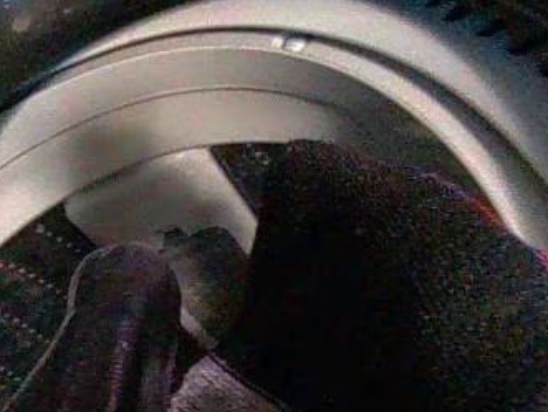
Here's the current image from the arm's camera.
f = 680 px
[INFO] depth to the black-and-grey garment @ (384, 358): 7 cm
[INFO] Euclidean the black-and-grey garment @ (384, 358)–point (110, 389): 3 cm
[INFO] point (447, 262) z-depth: 7 cm
